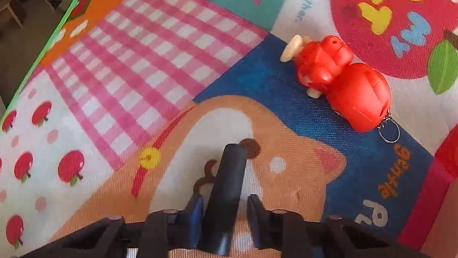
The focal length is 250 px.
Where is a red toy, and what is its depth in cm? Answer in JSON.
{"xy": [343, 83], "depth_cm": 16.7}
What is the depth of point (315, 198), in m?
0.170
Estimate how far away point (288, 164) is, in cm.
18.2
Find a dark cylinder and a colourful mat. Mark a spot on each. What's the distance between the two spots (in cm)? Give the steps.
Dark cylinder: at (227, 178), depth ≈ 14.9 cm
Colourful mat: at (152, 29), depth ≈ 25.9 cm
Gap across the image ≈ 16.9 cm
Depth gap = 25.9 - 14.9 = 11.0 cm
Distance = √(gap across the image² + depth gap²) = √(16.9² + 11.0²) = 20.2 cm
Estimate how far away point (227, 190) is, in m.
0.144
